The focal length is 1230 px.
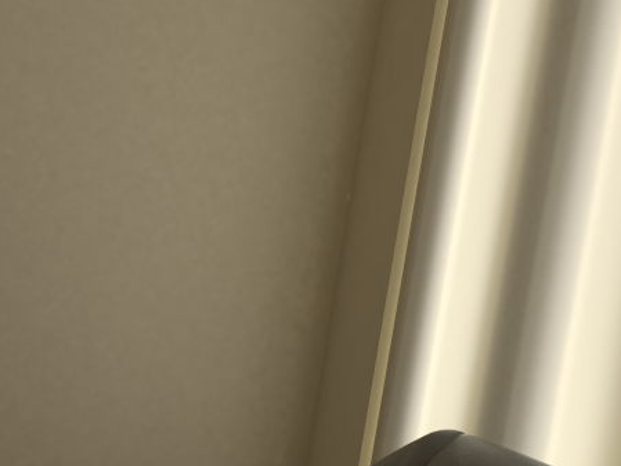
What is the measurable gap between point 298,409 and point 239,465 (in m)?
0.26

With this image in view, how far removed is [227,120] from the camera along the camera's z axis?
381 cm

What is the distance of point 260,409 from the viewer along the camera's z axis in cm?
400

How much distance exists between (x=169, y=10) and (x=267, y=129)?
486mm

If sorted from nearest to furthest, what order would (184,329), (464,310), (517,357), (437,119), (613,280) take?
(613,280), (517,357), (464,310), (437,119), (184,329)

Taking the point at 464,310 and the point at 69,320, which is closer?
the point at 464,310

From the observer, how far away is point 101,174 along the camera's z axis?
367 centimetres

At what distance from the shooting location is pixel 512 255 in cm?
314

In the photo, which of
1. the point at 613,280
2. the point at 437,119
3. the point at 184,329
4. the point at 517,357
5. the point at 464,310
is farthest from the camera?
the point at 184,329

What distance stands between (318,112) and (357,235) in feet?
1.36

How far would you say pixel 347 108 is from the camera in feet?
13.1

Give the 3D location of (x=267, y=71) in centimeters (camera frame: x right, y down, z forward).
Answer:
(-13, -51, 384)

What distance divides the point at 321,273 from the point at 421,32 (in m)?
0.85

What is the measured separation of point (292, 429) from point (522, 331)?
1223 mm

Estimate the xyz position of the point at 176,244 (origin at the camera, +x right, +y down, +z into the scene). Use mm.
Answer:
(-416, 34, 3797)

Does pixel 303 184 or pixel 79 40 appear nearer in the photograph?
pixel 79 40

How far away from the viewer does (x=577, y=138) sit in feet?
9.67

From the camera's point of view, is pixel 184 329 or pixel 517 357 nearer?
pixel 517 357

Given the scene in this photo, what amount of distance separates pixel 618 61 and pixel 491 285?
69 centimetres

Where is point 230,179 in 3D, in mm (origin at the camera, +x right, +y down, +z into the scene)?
(-252, -169, 3842)

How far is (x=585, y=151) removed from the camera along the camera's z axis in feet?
9.56

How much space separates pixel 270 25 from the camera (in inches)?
151

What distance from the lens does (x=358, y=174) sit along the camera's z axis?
3.98 meters
